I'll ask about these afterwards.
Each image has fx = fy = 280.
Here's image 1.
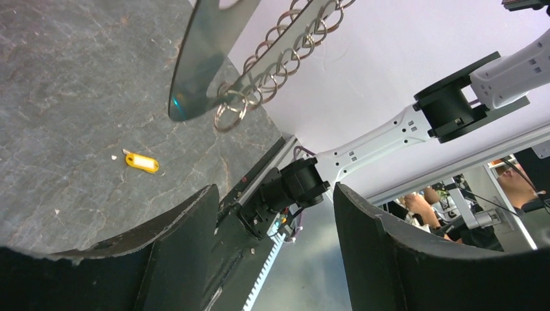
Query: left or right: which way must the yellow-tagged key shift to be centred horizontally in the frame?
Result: Right
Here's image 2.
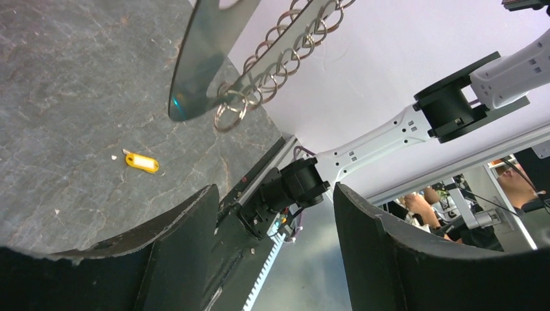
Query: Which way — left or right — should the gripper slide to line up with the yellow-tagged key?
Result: Left
